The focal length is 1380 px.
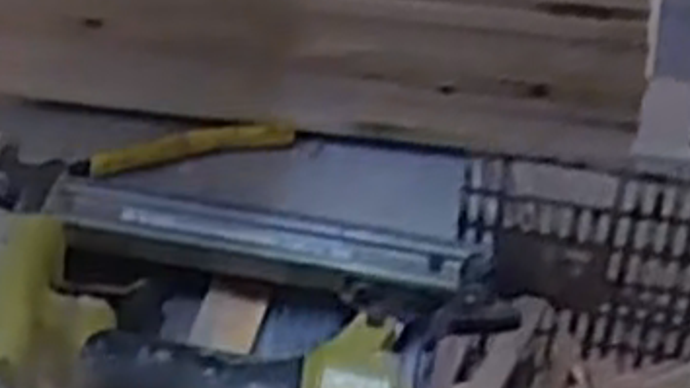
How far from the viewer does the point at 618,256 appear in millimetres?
1324

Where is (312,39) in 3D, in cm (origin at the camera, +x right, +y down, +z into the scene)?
(-1.5, -7.0, 62.8)

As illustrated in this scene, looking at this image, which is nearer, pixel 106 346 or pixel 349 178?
pixel 106 346

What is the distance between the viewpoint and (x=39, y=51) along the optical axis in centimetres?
66.2

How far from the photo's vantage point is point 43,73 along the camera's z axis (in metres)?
0.673

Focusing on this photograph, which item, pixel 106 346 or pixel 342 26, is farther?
pixel 342 26

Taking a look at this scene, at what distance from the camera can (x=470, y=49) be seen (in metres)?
0.615

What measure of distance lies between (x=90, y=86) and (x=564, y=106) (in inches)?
8.95

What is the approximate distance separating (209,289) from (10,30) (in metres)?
0.172

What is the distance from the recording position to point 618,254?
1321 millimetres

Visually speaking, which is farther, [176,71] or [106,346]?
[176,71]

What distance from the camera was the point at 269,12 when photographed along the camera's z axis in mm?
625

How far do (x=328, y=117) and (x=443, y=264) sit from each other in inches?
4.40

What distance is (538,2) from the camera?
591 millimetres

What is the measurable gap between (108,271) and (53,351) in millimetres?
89

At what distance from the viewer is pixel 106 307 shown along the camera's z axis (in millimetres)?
530

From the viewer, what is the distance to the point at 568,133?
2.116ft

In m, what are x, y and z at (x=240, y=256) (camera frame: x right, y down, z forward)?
(-0.044, 0.026, 0.579)

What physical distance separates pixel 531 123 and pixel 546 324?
0.746 meters

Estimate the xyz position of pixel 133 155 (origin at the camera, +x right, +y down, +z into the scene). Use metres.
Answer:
(-0.101, -0.019, 0.655)

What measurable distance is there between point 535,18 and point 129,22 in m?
0.185
